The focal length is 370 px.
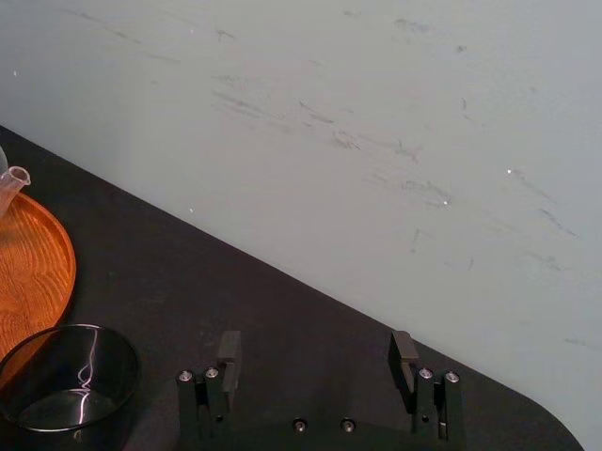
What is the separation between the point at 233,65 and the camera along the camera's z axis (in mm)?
398

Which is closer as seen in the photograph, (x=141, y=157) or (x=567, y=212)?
(x=567, y=212)

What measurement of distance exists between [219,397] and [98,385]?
5.61 inches

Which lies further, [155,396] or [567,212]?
[567,212]

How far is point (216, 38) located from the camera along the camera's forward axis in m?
0.394

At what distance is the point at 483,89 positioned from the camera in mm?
335

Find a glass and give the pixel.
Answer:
(65, 375)

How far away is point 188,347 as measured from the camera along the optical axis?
0.304 m

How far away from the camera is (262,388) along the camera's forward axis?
0.296 m

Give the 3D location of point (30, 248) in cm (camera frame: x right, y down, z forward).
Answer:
(-24.6, 1.6, 33.1)

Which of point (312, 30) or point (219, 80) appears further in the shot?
point (219, 80)

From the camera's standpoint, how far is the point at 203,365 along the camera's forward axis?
0.967 ft

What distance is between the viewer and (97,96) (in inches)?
18.09

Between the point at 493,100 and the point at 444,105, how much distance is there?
42mm

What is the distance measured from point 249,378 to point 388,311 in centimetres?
20.5

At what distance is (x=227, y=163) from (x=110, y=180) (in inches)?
6.97

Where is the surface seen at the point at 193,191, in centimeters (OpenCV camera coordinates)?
(-13.8, -5.0, 46.5)

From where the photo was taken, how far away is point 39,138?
0.510 meters
